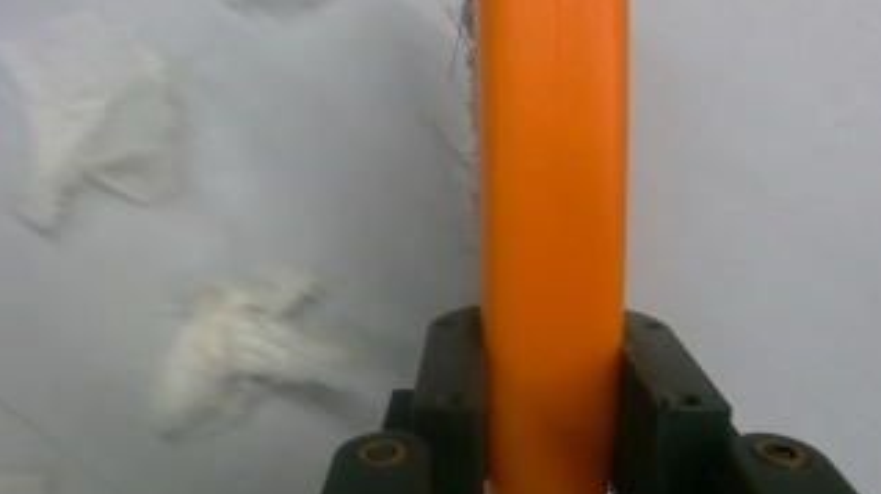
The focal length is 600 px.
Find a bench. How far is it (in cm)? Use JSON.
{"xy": [843, 202], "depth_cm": 20.2}
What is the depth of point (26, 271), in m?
0.150
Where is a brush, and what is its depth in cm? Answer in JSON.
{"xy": [550, 255], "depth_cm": 8.7}
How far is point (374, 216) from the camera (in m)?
0.169
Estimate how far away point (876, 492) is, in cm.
18.5
